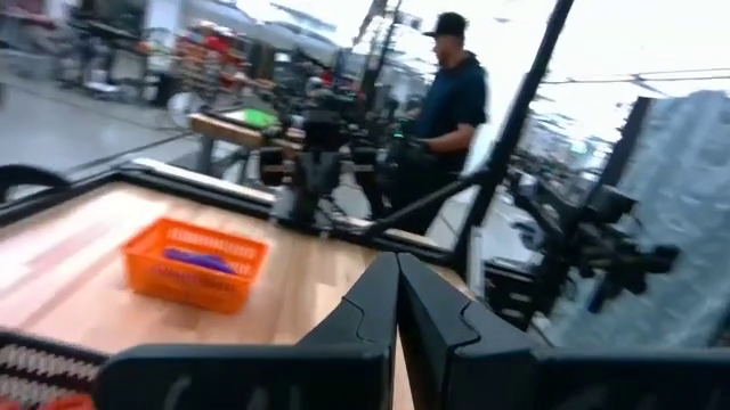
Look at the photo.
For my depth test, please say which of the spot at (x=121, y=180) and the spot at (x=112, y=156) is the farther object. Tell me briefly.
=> The spot at (x=112, y=156), by depth.
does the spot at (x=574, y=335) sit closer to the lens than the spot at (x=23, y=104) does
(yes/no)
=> yes
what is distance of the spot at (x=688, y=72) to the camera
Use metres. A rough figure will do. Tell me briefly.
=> 3.4 m or so.
